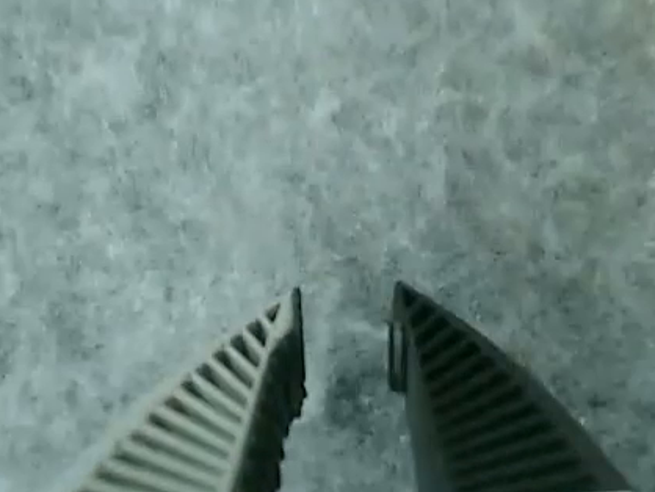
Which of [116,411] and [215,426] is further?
[116,411]

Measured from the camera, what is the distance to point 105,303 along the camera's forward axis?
0.15m

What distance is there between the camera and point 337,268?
14.7cm

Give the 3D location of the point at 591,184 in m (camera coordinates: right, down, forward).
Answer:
(0.056, -0.013, 0.146)

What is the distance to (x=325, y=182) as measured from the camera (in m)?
0.15

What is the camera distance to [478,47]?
154 millimetres

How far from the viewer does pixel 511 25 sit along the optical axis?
155mm

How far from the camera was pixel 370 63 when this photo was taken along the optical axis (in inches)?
6.12

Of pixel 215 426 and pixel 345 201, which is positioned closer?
pixel 215 426

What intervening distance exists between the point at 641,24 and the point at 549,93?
2.7cm

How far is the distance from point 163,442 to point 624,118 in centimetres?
11.4

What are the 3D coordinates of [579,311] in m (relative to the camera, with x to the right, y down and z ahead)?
(0.051, 0.013, 0.142)

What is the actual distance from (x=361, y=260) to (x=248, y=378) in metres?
0.05

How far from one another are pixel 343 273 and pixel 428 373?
44 millimetres

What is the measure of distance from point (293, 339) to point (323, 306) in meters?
0.03

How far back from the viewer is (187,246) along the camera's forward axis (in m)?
0.15

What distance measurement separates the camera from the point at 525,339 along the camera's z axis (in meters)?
0.14

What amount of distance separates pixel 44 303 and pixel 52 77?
2.01 inches

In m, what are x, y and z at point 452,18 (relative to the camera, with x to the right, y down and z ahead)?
(0.028, -0.051, 0.156)

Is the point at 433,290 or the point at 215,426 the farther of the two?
the point at 433,290

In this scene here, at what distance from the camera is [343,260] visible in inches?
5.81
